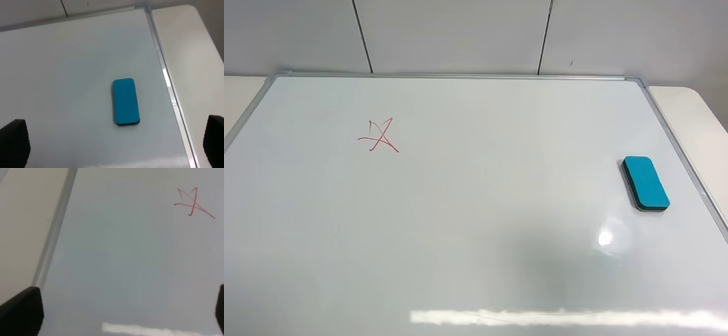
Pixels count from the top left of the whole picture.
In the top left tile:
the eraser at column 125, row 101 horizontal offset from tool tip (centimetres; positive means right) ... +3.6
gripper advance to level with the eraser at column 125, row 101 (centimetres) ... 32.0
